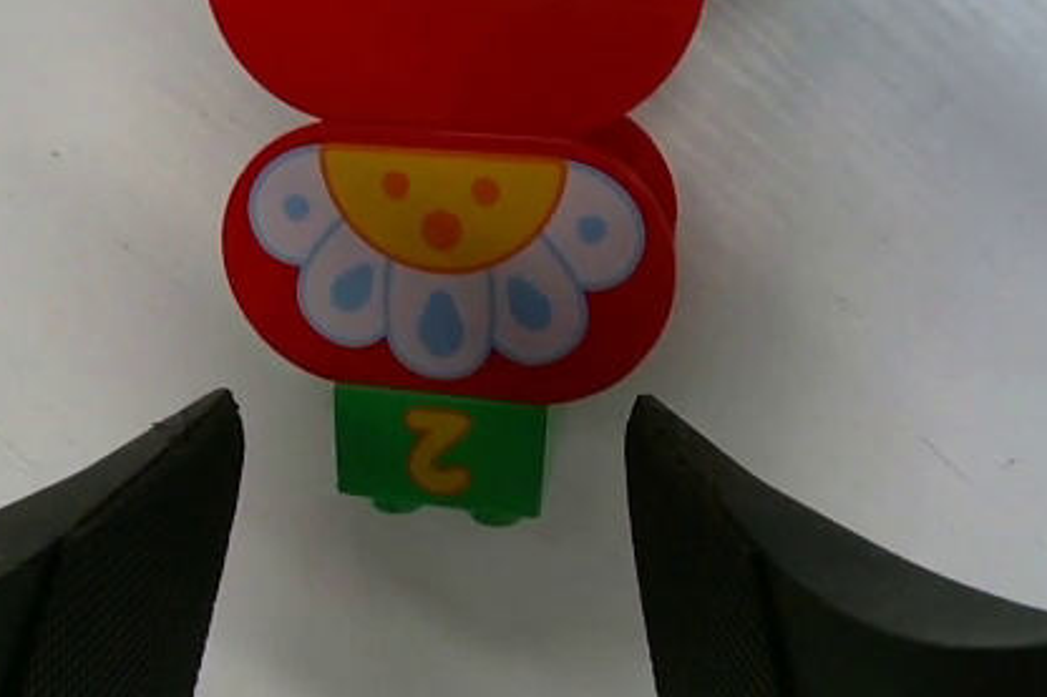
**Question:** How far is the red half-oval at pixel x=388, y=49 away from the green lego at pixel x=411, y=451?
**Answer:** 5.8cm

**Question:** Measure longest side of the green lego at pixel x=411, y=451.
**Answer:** 3.0cm

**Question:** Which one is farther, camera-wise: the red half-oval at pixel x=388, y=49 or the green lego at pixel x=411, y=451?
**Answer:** the green lego

